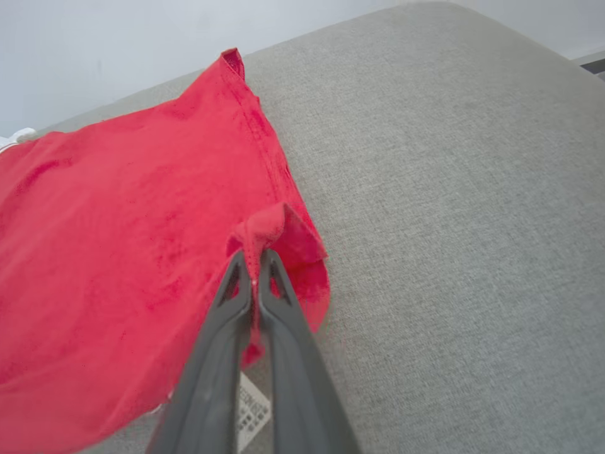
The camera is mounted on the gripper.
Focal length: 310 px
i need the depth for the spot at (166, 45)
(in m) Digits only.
0.483
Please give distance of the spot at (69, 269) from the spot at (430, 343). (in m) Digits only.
0.225
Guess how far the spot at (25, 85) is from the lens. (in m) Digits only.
0.454
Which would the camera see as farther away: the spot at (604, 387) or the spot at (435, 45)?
spot at (435, 45)
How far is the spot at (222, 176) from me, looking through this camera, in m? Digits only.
0.229
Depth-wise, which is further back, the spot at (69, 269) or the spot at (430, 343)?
spot at (69, 269)
